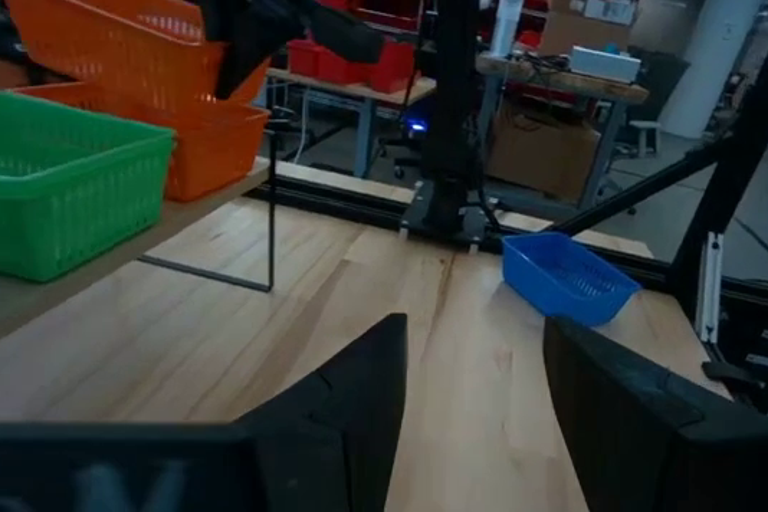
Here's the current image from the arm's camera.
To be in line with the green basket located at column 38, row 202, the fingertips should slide 20.9 centimeters to the left.
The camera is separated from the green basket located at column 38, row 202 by 22.8 centimeters.
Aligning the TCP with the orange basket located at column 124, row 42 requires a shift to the left.
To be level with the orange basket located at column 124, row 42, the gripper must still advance 24.8 centimeters.
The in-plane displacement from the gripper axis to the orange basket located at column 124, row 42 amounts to 22.6 centimeters to the left and 8.6 centimeters up.
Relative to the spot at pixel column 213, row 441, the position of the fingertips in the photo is higher.
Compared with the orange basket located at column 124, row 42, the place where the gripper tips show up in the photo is lower.
